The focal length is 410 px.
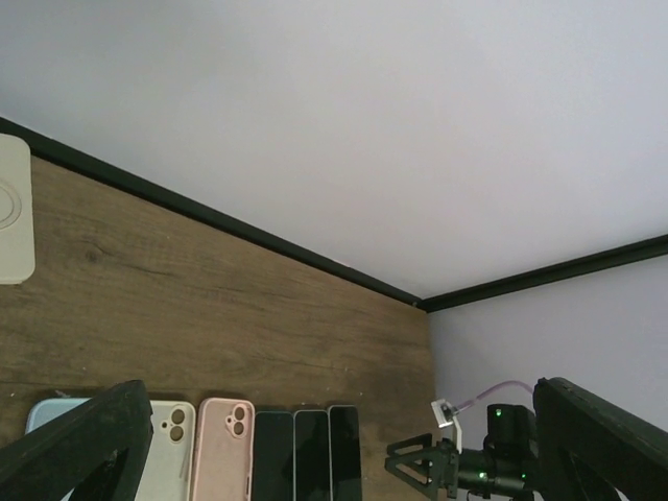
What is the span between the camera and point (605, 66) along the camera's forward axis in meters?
0.394

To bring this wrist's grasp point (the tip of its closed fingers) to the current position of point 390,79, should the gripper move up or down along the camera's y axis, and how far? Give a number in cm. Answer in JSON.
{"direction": "up", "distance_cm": 20.8}

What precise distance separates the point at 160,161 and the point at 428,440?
1.920 ft

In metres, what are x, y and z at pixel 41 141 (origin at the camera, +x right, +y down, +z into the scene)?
(-0.335, -0.127, 0.455)

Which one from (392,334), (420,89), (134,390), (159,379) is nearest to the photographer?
(134,390)

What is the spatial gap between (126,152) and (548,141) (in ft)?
1.689

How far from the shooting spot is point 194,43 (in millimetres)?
362

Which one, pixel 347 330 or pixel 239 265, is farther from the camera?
pixel 347 330

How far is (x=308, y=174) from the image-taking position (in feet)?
1.794

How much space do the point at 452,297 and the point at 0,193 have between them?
86.6 cm

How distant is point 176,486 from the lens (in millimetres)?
436

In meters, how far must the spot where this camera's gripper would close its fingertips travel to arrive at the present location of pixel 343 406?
0.609

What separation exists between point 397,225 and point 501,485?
0.412 meters

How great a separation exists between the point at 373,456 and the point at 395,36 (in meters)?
0.630

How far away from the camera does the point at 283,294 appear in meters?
0.649

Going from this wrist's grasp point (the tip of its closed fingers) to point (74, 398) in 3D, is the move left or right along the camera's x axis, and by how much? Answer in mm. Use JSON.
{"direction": "left", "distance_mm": 254}

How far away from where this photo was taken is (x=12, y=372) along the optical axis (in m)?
0.365

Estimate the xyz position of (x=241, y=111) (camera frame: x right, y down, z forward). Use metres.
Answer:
(-0.104, -0.154, 0.438)

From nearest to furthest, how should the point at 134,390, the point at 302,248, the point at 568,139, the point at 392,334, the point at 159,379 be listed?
1. the point at 134,390
2. the point at 159,379
3. the point at 568,139
4. the point at 302,248
5. the point at 392,334

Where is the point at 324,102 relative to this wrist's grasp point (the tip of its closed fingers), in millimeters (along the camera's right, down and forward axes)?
(-16, -194, 335)

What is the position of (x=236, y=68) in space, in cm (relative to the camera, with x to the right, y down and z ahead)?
(-9.7, -17.7, 38.8)

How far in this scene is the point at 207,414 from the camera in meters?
0.487

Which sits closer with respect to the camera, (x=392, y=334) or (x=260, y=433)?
(x=260, y=433)

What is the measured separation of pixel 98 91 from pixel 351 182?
31.0cm

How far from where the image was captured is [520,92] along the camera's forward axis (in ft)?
1.388

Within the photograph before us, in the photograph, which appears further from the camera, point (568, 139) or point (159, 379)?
point (568, 139)

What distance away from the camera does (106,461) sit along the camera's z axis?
3.16 inches
